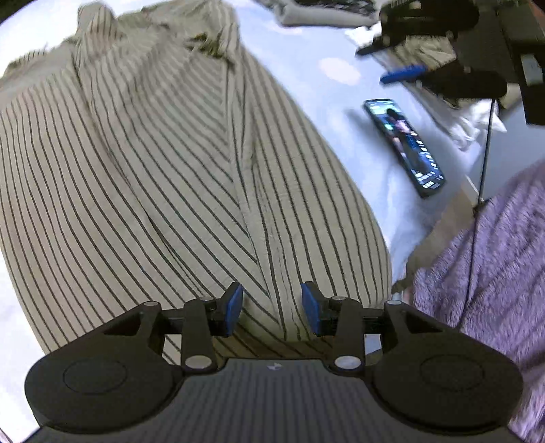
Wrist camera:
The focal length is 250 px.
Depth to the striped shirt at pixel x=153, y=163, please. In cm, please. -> Around 20.0 cm.
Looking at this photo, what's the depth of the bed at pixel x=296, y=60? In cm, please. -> About 30.4 cm from the camera.
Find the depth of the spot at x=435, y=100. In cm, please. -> The camera is 31.4 cm from the spot at x=435, y=100.
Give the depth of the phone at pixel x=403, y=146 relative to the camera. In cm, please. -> Around 28.2 cm.
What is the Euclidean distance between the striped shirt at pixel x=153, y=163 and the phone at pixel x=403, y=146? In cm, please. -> Somewhere around 28.6 cm.
